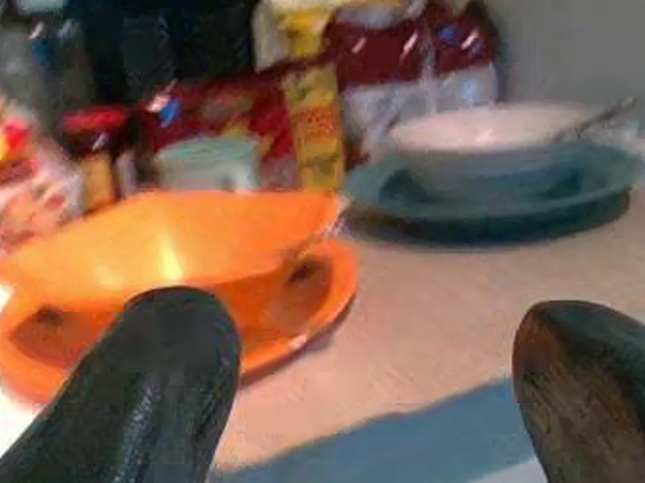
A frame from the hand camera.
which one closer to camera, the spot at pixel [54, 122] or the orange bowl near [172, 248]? The orange bowl near [172, 248].
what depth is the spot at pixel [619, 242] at Roughly 0.518 m.
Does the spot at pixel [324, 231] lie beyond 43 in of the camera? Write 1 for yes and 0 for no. 0
